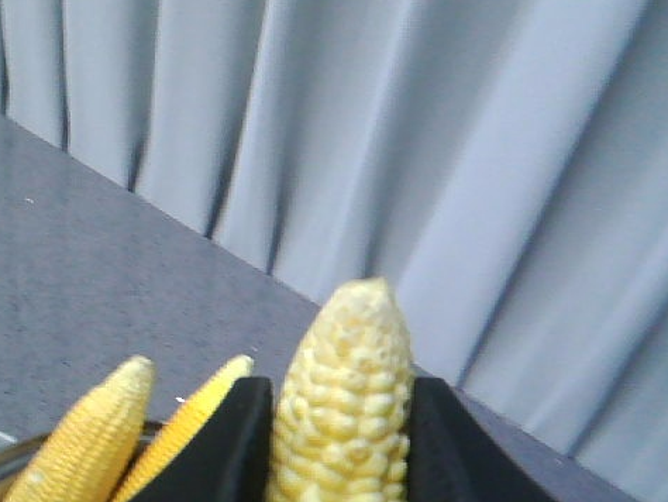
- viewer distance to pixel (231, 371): 41 centimeters
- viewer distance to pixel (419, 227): 67 centimeters
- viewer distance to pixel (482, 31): 56 centimeters
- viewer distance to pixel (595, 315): 60 centimeters
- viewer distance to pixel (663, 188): 53 centimeters
